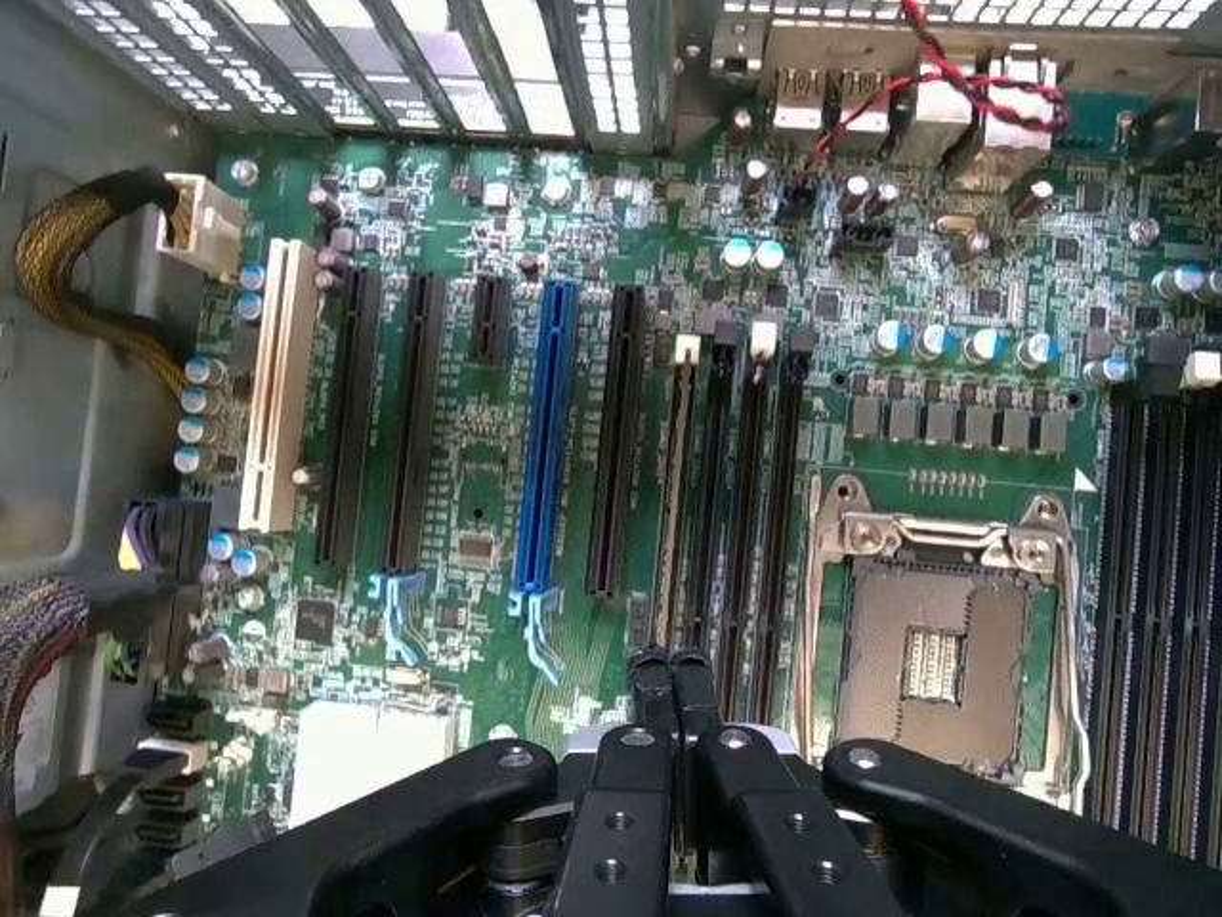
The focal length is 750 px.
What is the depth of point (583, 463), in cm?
22.3
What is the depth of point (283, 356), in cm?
21.7
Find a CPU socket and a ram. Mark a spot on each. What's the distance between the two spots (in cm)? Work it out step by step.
CPU socket: pixel (938, 658), depth: about 21.1 cm
Ram: pixel (682, 488), depth: about 21.7 cm
Gap across the image: about 8.6 cm
Depth gap = 21.7 - 21.1 = 0.6 cm
Straight-line distance = sqrt(gap across the image^2 + depth gap^2) = sqrt(8.6^2 + 0.6^2) = 8.6 cm
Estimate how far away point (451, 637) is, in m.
0.23
